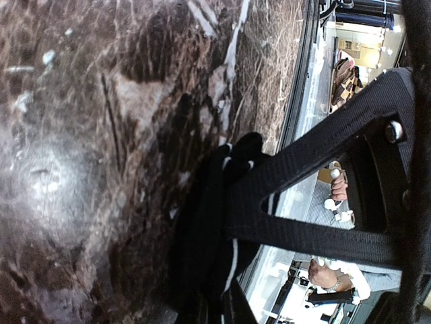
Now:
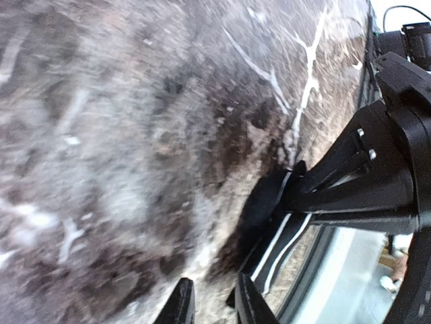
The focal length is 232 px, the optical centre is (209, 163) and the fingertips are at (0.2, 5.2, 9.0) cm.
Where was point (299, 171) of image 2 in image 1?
[247, 152]
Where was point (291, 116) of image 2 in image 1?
[222, 39]
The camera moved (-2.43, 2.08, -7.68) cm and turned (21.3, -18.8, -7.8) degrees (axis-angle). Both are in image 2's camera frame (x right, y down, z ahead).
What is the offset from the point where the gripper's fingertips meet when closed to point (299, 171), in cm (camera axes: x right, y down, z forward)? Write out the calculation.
Match in image 1: (247, 152)
Lens distortion: small
With the camera's turn undone = (247, 152) rotated by (-21.3, 18.8, 7.8) degrees = (334, 258)
Parallax in y = 258 - 171 = 87 px
Pixels from centre = 258 - 163 = 95 px
Depth = (focal length × move down - pixels from centre × move ahead) / parallax = (232 × 2.08 - 95 × (-7.68)) / 87 = (482.56 - (-729.6)) / 87 = 1212.16 / 87 = 13.9 cm
Right of the camera ≈ 5.6 cm
Down from the camera ≈ 0.5 cm
Offset = (right, down, depth) - fingertips = (5.6, 0.5, 13.9) - (0.2, 5.2, 9.0) = (5.4, -4.7, 4.9) cm
Between the fingers? no
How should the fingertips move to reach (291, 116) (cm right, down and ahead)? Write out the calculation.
Match in image 1: (222, 39)
Lens distortion: too large to triangulate
Estimated depth ≈ 15.5 cm
Right of the camera ≈ 5.8 cm
Down from the camera ≈ -3.3 cm
Offset = (right, down, depth) - fingertips = (5.8, -3.3, 15.5) - (0.2, 5.2, 9.0) = (5.6, -8.5, 6.5) cm
Between the fingers? no
